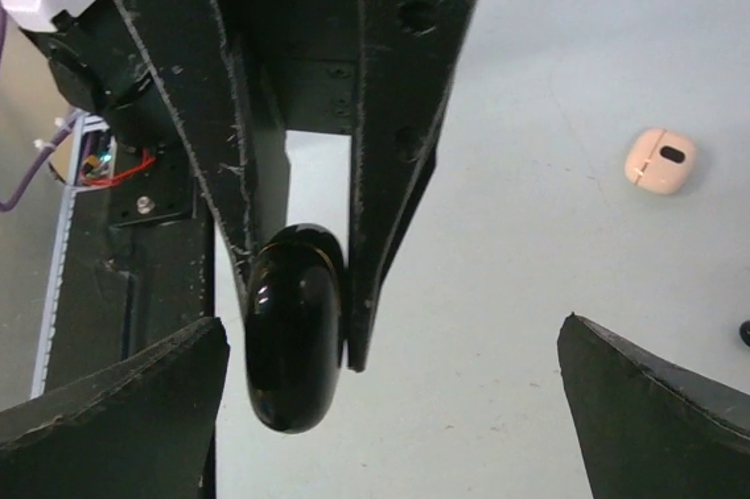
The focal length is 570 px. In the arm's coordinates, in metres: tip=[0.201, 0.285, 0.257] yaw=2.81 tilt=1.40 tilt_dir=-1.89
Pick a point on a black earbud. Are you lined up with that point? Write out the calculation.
Black earbud: at (293, 288)
Going straight down, the gripper lands at: (424, 479)
Gap right in the image ≈ -0.022 m
Gap up in the image ≈ 0.003 m
Image right, in the arm's axes = (cos(yaw), sin(yaw)) = (cos(2.81), sin(2.81)) = (-0.946, 0.326)
Image up, in the arm's axes = (-sin(yaw), cos(yaw)) = (-0.326, -0.946)
Move = gap right × image right + gap up × image up = -0.022 × (-0.946, 0.326) + 0.003 × (-0.326, -0.946) = (0.020, -0.010) m
New position = tip + move = (0.201, 0.285) + (0.020, -0.010) = (0.221, 0.275) m
Length of the move = √(0.020² + (-0.010)²) = 0.022 m
Lined up (within 0.02 m)? 0.022 ≥ 0.02, so no
